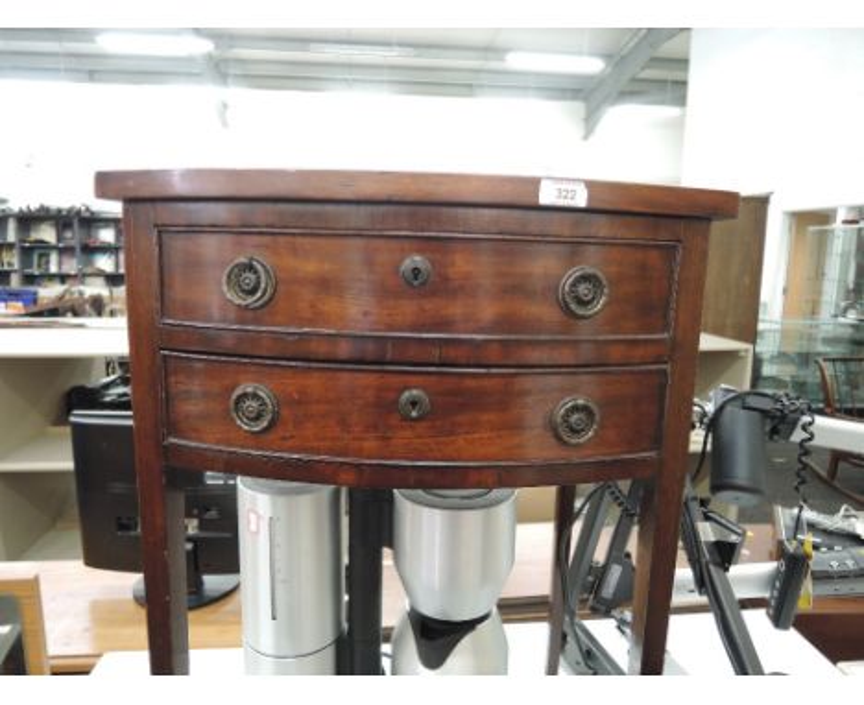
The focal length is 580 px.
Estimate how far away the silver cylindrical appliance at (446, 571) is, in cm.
70.8
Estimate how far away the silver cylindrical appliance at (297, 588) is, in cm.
72.0
